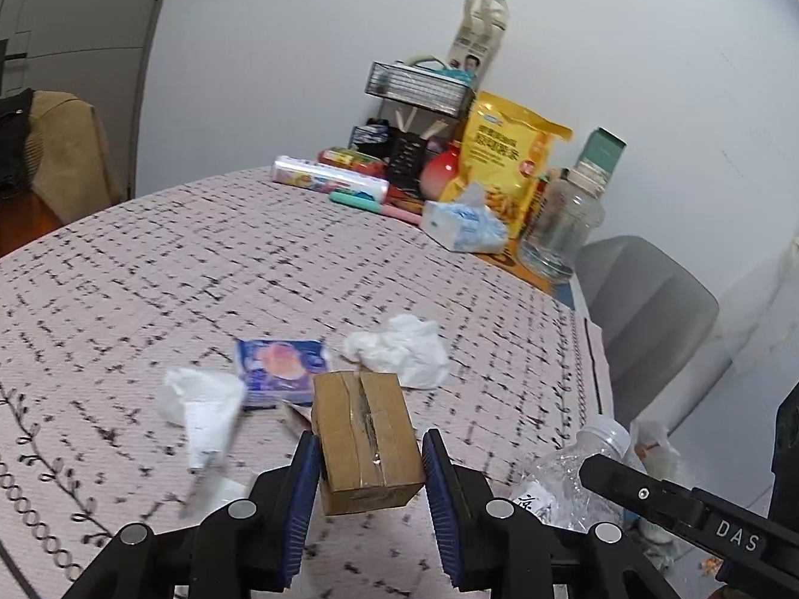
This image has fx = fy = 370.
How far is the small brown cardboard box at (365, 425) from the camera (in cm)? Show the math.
Physical size ≈ 5.0 cm
Edge pixels: (358, 371), (376, 509)
Apparent size = √((376 − 358)² + (509 − 371)²) = 139 px
Depth = focal length × physical size / apparent size = 370 × 5.0 / 139 = 13.3 cm
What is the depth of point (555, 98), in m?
0.730
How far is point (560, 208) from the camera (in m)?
0.558
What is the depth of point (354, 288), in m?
0.391
